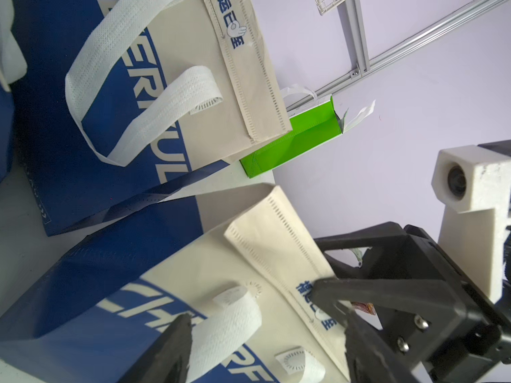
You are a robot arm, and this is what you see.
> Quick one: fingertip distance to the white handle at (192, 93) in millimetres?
Approximately 152 mm.
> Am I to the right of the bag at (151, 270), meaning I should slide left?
Yes.
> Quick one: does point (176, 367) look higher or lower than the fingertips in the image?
Lower.
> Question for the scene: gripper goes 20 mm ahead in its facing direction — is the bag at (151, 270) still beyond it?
Yes.
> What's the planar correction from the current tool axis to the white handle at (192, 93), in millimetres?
57 mm to the left, 78 mm up.
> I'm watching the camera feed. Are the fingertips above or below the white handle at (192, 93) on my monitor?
Below.
